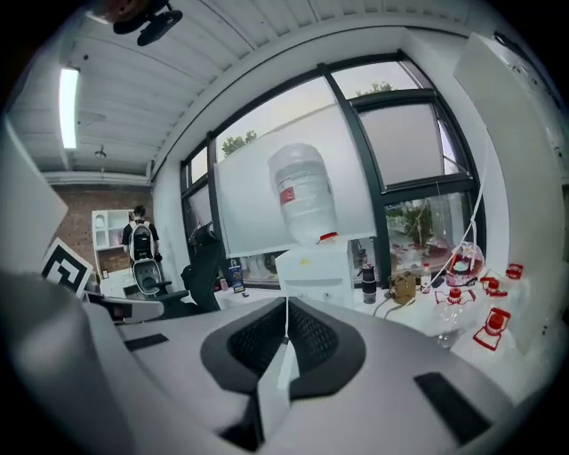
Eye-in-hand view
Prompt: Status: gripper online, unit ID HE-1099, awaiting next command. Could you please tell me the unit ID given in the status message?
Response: The unit ID is HE-1099.

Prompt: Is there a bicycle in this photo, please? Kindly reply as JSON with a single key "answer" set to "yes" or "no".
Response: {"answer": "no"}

Prompt: When you look at this picture and think about how far things are from the camera, which would you say is nearer, the dispenser near x=313, y=266 or point x=239, y=293?
Response: dispenser near x=313, y=266

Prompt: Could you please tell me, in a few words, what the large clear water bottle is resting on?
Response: On a white dispenser

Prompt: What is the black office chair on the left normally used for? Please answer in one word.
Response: Sitting

